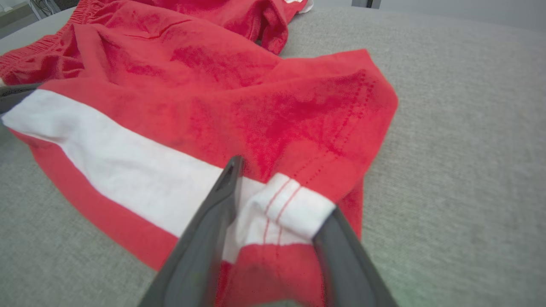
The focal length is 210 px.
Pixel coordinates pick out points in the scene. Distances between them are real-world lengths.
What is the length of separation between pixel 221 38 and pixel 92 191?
12.6cm

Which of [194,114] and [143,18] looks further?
[143,18]

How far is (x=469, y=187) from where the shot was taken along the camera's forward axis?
0.296ft

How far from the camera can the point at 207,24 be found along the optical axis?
6.59 inches

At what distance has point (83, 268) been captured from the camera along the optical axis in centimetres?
8.5

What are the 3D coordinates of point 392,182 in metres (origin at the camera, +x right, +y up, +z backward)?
(0.055, -0.015, -0.094)

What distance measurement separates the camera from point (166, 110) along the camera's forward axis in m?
0.123

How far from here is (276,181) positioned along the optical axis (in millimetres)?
84

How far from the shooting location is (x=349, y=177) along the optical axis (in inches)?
3.35

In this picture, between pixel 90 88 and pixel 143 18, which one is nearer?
pixel 90 88

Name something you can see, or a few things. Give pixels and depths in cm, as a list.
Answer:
- folded white cuff [290,209]: 7.6 cm

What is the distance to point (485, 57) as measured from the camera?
0.513ft

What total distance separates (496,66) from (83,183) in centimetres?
28.4

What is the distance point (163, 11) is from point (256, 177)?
0.202 m

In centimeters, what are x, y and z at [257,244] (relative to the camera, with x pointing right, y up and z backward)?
(-0.5, -3.6, -7.9)

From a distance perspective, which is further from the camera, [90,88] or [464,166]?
[90,88]

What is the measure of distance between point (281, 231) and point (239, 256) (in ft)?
0.062

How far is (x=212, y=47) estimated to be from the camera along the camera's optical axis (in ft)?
0.492
